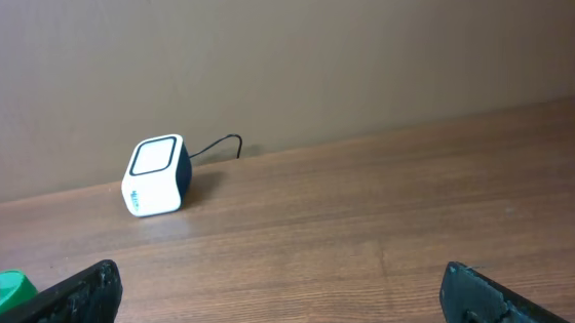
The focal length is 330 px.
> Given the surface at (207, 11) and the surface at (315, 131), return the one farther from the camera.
The surface at (315, 131)
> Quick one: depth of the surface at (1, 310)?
About 27.4 centimeters
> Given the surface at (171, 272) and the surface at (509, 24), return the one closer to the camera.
The surface at (171, 272)
